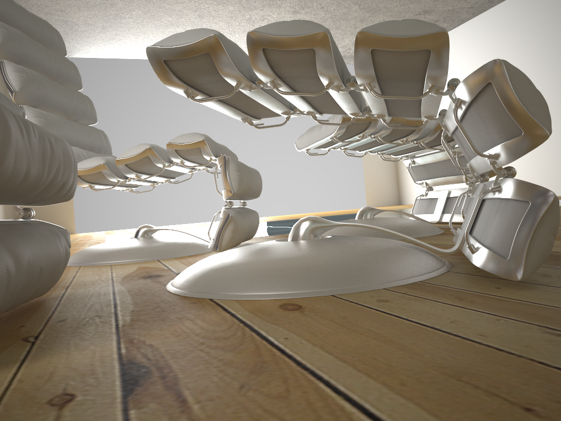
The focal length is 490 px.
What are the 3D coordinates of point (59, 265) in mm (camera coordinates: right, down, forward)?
(-365, 91, 809)

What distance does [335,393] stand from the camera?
0.34 metres

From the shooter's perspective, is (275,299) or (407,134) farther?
(407,134)

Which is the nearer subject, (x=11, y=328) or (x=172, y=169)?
(x=11, y=328)

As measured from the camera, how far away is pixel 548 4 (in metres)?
5.42

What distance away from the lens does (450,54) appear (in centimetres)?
697

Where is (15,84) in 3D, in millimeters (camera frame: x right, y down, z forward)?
(-832, -397, 1525)

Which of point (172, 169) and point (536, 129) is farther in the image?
point (172, 169)

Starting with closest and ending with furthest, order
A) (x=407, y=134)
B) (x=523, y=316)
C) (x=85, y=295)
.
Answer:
1. (x=523, y=316)
2. (x=85, y=295)
3. (x=407, y=134)

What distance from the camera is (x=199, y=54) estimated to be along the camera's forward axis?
2.42 feet

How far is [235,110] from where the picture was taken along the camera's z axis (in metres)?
1.05

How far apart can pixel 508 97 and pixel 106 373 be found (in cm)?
56

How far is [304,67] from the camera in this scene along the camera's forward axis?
29.2 inches

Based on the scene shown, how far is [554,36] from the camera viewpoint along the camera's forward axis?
539 centimetres

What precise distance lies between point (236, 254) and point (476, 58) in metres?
6.58

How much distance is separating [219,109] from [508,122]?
0.58 metres

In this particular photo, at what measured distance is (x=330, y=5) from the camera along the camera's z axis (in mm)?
5693

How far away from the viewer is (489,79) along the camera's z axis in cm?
63

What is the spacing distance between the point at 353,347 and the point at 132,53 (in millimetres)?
7090

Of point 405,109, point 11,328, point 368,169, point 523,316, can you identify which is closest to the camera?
point 523,316

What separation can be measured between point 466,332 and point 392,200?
26.8 feet

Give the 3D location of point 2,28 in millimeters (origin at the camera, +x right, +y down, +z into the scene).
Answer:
(-895, -584, 1555)

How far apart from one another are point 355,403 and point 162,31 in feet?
20.9
